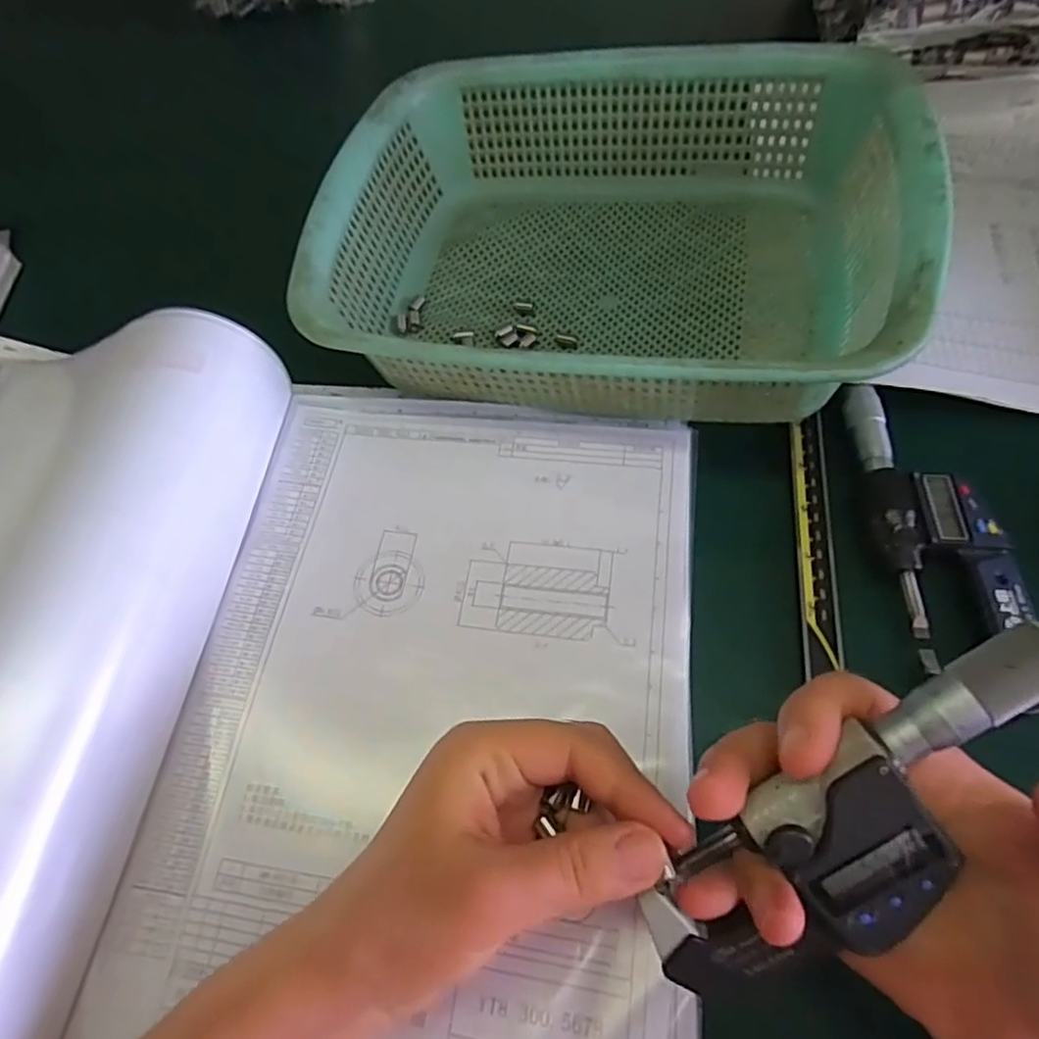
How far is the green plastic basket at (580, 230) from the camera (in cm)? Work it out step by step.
Edges: (300, 234), (949, 230)
Physical size ≈ 34.1 cm
Size in the image = √((949 − 300)² + (234 − 230)²) = 649 px
Focal length ≈ 650 px
Depth = focal length × physical size ÷ size in the image = 650 × 34.1 ÷ 649 = 34.2 cm
